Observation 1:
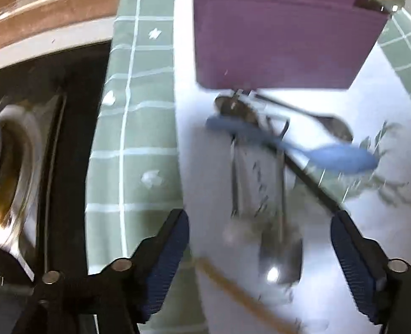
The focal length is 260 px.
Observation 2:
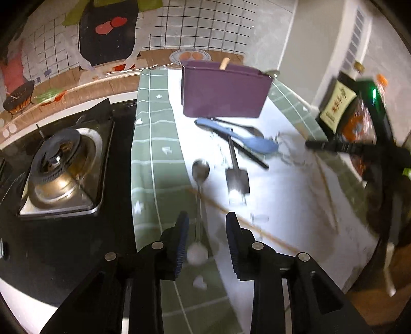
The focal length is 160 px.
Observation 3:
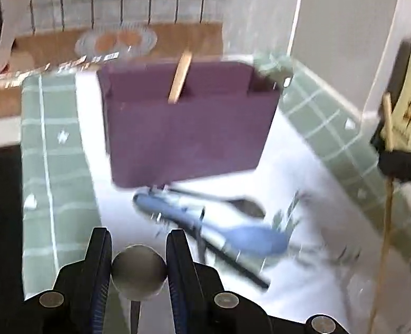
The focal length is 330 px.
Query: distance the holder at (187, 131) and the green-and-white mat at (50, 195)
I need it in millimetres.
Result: 158 mm
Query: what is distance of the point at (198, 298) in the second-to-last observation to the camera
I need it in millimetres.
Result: 121 mm
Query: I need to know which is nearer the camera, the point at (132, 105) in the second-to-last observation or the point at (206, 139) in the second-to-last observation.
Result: The point at (206, 139) in the second-to-last observation
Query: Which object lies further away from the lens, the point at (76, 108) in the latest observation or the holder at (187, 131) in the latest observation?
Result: The point at (76, 108) in the latest observation
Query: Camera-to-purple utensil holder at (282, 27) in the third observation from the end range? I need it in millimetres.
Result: 186 mm
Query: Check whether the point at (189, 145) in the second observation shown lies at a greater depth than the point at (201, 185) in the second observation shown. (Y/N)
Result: Y
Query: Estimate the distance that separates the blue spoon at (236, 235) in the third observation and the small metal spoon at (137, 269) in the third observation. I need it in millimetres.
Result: 221 mm
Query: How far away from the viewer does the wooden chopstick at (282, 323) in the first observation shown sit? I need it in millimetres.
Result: 157 mm
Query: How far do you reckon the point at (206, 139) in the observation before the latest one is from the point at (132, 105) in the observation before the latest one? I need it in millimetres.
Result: 201 mm
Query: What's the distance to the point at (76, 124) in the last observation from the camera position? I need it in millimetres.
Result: 398 mm
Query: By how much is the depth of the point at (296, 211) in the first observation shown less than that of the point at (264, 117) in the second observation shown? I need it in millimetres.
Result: 162 mm
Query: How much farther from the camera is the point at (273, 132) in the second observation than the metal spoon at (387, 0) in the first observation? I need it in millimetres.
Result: 155 mm
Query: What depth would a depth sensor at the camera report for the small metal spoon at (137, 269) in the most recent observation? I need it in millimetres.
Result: 109 mm
